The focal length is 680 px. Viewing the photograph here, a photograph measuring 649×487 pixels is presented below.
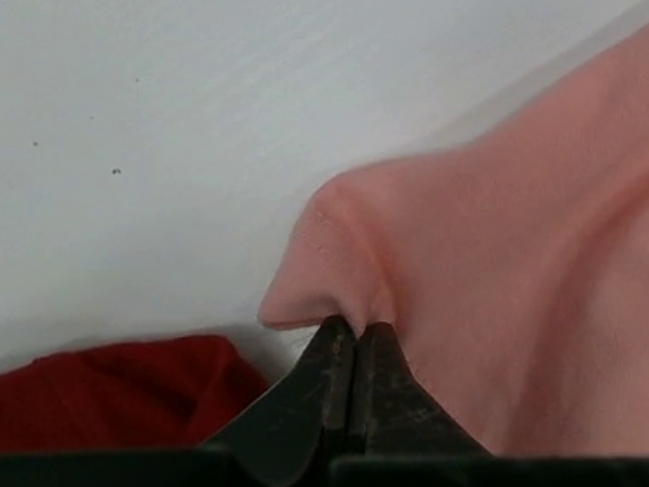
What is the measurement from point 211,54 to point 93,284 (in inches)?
2.44

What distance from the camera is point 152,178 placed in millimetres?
165

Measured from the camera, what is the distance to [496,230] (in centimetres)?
13.9

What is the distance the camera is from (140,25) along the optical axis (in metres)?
0.163

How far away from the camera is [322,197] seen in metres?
0.150

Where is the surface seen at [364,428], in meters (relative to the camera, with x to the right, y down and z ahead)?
(0.005, 0.023, 0.086)

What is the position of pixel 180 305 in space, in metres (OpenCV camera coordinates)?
(-0.034, 0.015, 0.165)

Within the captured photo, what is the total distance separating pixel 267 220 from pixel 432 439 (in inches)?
3.41

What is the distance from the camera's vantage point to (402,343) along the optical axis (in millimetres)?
144

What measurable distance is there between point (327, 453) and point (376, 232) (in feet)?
0.239

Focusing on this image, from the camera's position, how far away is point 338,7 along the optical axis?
151 millimetres

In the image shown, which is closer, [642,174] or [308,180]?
[642,174]

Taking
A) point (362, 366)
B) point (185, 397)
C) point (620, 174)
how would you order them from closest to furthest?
point (362, 366), point (620, 174), point (185, 397)

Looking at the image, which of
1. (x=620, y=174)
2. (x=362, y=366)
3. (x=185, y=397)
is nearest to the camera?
(x=362, y=366)

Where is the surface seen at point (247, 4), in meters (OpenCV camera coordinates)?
(-0.017, -0.054, 0.156)

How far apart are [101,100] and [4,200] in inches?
1.42

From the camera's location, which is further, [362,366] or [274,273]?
[274,273]

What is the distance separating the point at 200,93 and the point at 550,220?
84 millimetres

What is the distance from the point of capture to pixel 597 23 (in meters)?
0.138

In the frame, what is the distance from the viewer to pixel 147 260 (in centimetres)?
16.6

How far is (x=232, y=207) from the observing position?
0.160 metres

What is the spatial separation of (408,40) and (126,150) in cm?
7.1
